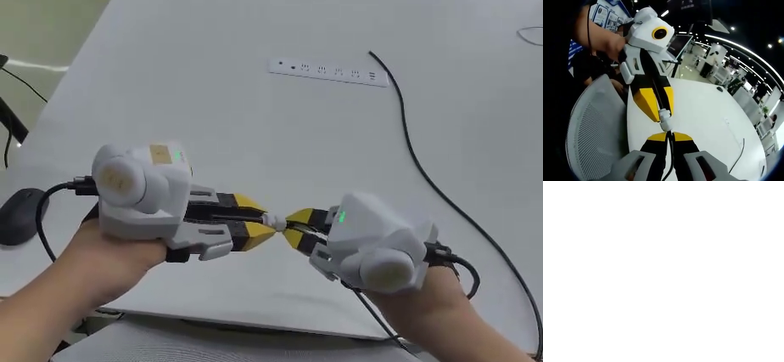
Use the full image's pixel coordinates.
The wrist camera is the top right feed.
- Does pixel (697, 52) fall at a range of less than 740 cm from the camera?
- Yes
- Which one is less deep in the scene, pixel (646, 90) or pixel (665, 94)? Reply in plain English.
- Looks like pixel (646, 90).
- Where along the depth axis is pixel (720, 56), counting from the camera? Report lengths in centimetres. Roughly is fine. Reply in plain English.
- The depth is 412 cm.
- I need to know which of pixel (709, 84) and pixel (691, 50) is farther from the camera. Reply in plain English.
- That's pixel (691, 50).
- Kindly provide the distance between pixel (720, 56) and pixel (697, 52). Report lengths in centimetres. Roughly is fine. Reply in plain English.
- Close to 171 cm.
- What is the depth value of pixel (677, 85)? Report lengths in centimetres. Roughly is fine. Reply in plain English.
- 60 cm.
